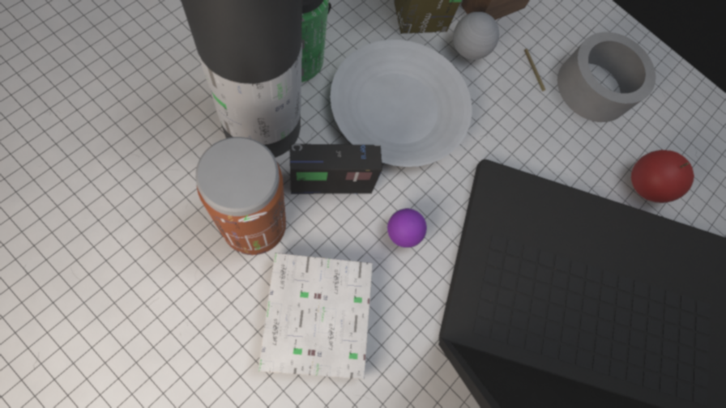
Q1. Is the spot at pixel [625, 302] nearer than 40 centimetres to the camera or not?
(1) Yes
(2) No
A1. (2)

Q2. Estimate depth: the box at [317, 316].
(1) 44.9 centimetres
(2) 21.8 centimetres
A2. (1)

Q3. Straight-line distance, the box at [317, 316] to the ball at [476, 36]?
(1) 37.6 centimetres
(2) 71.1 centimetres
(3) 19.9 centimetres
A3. (1)

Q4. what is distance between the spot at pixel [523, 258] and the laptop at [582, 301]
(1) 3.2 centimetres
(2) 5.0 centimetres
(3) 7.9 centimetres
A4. (3)

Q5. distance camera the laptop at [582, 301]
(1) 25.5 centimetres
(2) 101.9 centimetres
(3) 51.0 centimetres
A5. (3)

